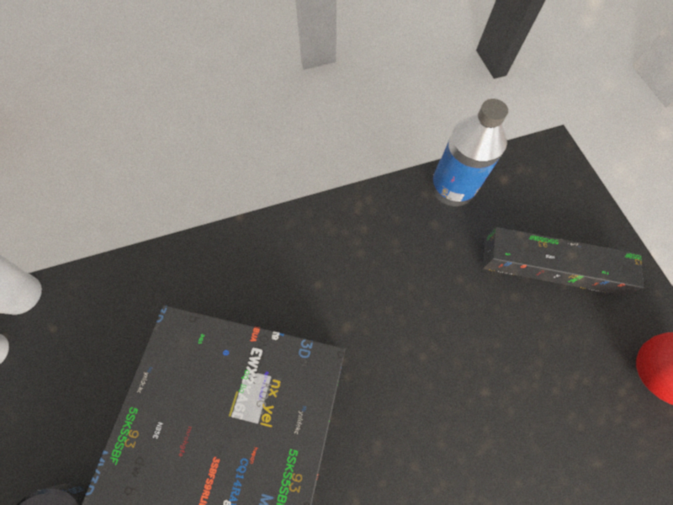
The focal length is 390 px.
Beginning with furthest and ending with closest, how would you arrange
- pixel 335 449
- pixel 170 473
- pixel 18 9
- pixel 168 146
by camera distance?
pixel 18 9, pixel 168 146, pixel 335 449, pixel 170 473

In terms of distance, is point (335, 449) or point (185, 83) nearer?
point (335, 449)

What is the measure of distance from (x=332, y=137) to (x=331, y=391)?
4.941 feet

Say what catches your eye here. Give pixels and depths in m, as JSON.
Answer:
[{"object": "box", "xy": [563, 262], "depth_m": 0.496}, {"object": "bottle", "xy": [470, 154], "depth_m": 0.464}]

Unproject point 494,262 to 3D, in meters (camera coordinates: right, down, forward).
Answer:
(0.207, 0.013, 0.506)

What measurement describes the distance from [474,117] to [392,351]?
0.301m

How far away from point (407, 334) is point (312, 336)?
12.3 cm

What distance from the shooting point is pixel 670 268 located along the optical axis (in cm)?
152.3

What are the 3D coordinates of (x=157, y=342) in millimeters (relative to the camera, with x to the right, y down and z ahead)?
(-194, 98, 419)

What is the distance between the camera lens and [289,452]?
380 mm

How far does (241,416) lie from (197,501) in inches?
3.22

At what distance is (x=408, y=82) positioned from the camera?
187.6 cm

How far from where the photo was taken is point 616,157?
1.719 m

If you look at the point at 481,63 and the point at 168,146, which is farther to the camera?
the point at 481,63

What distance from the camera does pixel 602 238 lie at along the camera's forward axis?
551 millimetres

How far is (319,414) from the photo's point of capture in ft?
1.289

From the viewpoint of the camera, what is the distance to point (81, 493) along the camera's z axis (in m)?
0.418

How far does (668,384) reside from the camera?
1.397 ft
